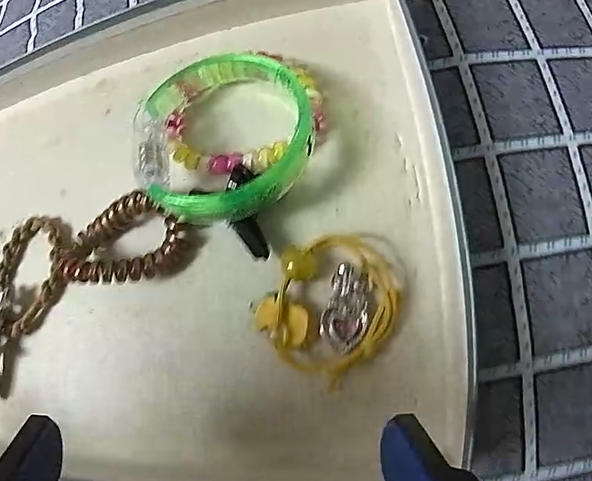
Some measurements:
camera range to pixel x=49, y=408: 20.3 centimetres.
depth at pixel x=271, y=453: 17.7 centimetres.
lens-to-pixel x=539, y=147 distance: 18.2 centimetres.
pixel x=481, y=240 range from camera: 17.9 centimetres.
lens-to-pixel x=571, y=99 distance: 18.3 centimetres.
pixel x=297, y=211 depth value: 19.5 centimetres.
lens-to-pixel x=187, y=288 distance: 19.8 centimetres.
